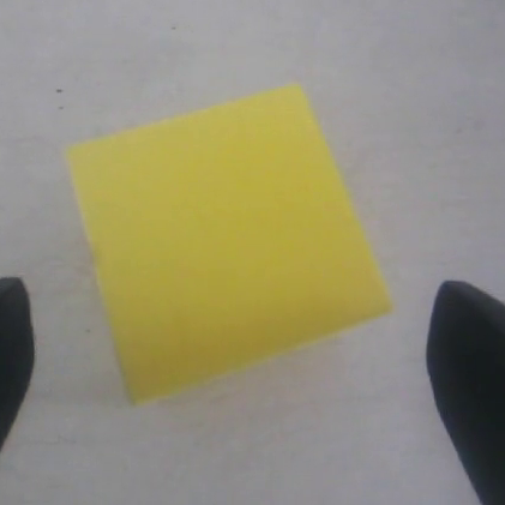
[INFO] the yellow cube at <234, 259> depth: 129 millimeters
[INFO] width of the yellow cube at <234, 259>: 60 millimeters
